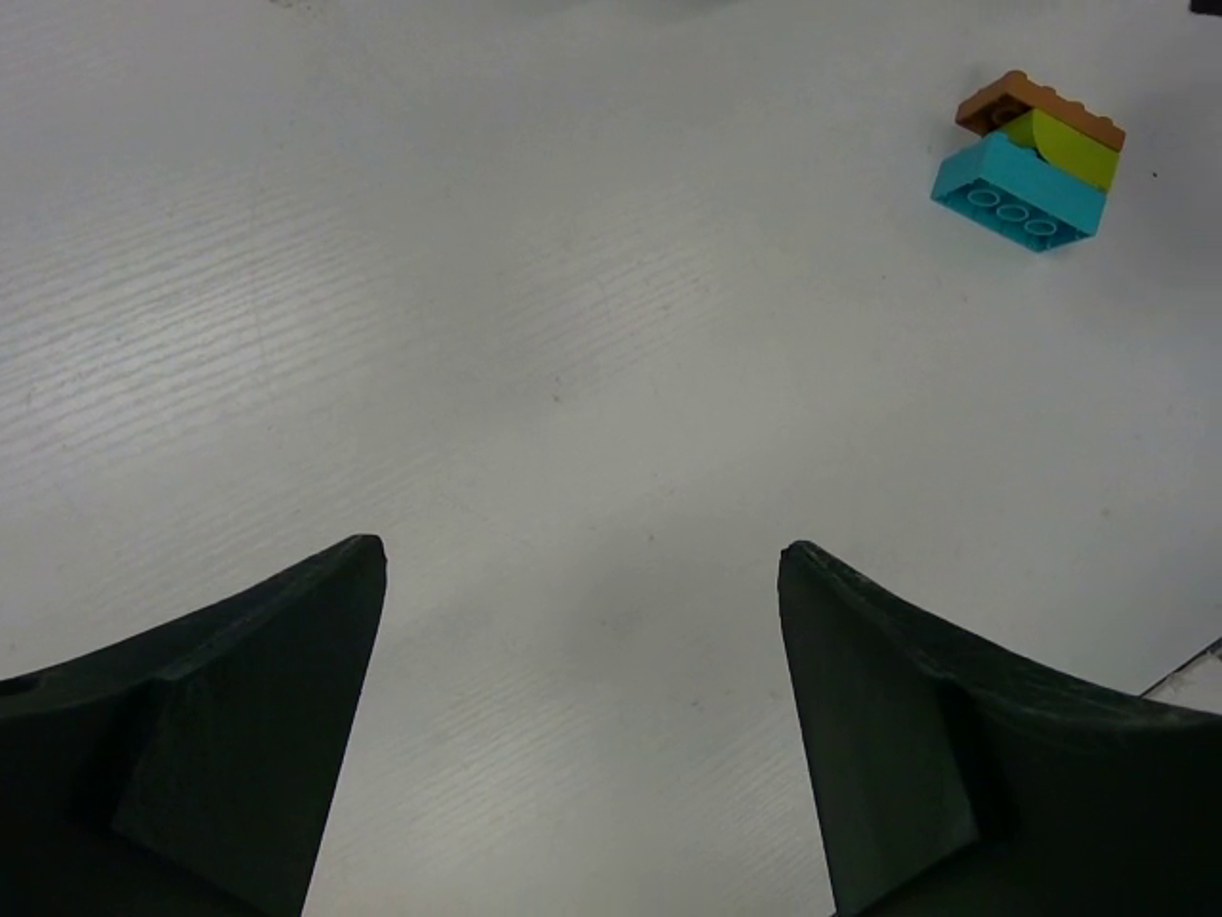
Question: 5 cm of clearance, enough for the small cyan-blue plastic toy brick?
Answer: Yes

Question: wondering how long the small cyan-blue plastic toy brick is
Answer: ~6.9 cm

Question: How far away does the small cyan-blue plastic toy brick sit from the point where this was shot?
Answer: ~30.6 cm

